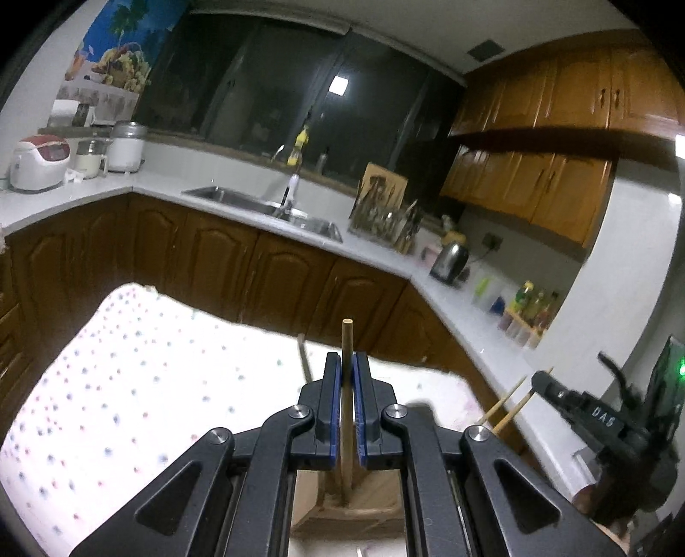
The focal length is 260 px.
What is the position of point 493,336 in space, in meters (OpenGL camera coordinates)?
(0.548, -0.160, -0.873)

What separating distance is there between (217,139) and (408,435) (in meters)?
1.942

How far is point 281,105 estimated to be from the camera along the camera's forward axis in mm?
1385

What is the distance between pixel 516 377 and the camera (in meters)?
0.617

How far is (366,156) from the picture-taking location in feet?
5.230

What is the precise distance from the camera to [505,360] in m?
0.701

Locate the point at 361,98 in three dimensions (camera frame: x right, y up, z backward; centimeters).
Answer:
(9.7, 132.4, -143.1)

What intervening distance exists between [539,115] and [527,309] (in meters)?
0.913

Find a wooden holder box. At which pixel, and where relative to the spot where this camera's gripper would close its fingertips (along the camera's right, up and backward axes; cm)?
(377, 497), offset (2.6, -13.6, -4.1)

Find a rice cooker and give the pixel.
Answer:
(39, 163)

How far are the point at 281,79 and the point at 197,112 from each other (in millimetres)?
624

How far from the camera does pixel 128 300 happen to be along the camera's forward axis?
1.184ft

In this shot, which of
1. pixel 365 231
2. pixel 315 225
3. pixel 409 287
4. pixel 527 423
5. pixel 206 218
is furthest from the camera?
pixel 365 231

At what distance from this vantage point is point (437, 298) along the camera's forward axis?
3.332 ft

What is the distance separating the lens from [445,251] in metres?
1.294

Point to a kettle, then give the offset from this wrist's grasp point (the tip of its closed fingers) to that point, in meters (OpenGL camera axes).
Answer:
(449,262), offset (0.524, 0.193, -1.141)

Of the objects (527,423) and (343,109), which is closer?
(527,423)

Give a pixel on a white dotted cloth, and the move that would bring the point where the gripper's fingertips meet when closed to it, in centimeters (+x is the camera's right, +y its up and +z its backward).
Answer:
(150, 386), offset (-26.3, -8.9, -13.2)

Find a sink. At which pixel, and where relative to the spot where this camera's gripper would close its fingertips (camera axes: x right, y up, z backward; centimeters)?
(264, 206), offset (-45.9, 52.1, -123.5)

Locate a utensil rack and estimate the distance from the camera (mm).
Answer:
[385, 214], 1467 mm

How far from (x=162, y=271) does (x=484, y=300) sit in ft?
5.075

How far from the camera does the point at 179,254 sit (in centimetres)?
102.7

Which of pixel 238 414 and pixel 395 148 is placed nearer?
pixel 238 414
